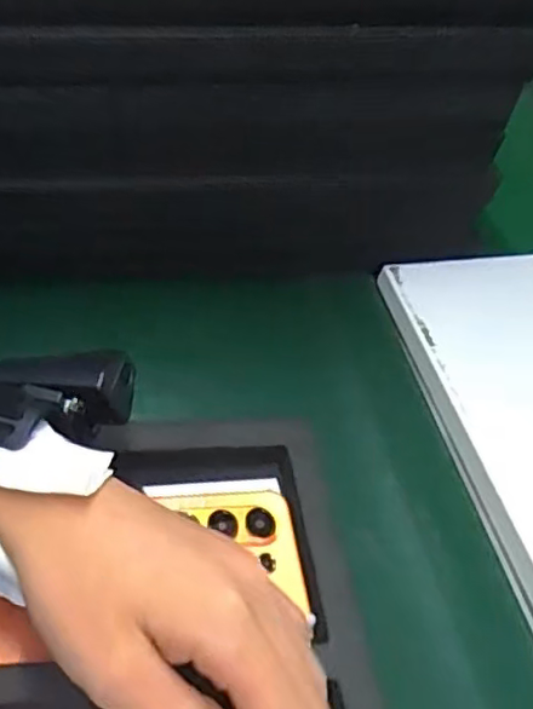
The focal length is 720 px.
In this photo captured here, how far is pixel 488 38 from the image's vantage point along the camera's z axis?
0.42 m

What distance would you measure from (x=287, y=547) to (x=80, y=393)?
136 millimetres

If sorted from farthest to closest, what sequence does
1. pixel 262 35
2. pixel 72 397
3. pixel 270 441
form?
pixel 270 441
pixel 262 35
pixel 72 397

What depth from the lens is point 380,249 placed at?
52.9 cm

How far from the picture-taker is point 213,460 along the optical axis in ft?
1.36

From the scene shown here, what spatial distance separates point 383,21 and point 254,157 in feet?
0.35

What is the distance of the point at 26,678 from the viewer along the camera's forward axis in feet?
1.07

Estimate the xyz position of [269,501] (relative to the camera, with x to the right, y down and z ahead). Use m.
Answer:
(-0.001, 0.075, 0.403)

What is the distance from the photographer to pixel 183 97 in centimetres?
40.0

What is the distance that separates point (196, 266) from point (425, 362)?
16.7cm

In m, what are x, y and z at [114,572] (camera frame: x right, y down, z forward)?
(-0.055, 0.076, 0.263)

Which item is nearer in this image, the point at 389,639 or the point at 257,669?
the point at 257,669

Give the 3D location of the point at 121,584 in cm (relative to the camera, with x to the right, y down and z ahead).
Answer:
(-5.2, 7.9, 26.1)

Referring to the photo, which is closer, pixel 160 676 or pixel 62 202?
pixel 160 676

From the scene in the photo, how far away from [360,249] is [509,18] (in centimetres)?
17.6

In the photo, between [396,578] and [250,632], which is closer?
[250,632]

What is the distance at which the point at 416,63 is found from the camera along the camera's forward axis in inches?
16.35

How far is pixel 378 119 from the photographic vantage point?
0.44m

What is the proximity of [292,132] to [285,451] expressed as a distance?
0.619 feet

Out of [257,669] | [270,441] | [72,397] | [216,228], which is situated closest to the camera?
[257,669]

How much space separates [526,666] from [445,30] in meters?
0.33

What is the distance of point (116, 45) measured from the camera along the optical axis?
14.27 inches

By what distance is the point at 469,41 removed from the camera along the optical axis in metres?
0.41
